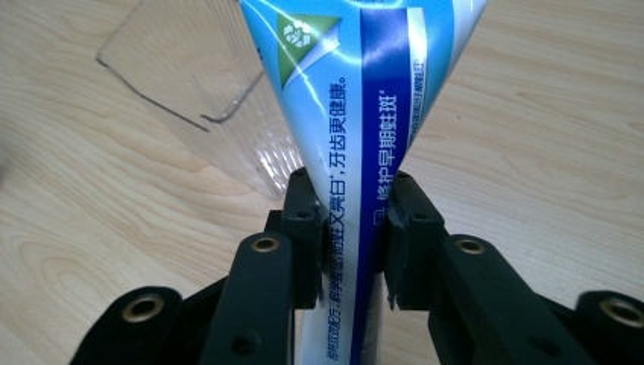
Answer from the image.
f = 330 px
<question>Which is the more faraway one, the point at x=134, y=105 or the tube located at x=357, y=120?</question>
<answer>the point at x=134, y=105</answer>
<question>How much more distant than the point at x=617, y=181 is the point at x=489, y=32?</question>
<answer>8 cm</answer>
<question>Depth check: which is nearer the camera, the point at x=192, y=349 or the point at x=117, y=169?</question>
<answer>the point at x=192, y=349</answer>
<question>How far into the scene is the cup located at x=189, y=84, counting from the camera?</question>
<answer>26 cm</answer>
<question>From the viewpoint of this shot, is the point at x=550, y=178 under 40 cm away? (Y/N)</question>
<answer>Y</answer>
